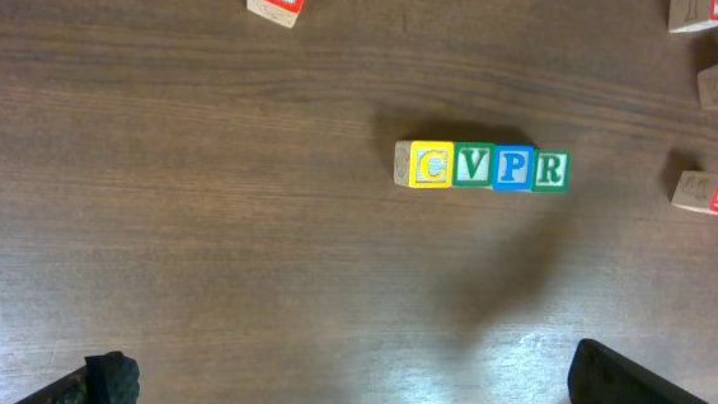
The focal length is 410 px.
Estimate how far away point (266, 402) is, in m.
0.310
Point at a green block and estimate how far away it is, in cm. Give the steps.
Position in the image: (474, 155)
Endpoints: (472, 187), (475, 142)
Size in pixels = sqrt((475 - 472)^2 + (187 - 142)^2) = 45 px
Actual size: about 2.9 cm
Distance from the camera = focal length * actual size / size in pixels = 410 * 2.9 / 45 = 26.4 cm
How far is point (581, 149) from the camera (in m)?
0.325
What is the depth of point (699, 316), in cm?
39.0
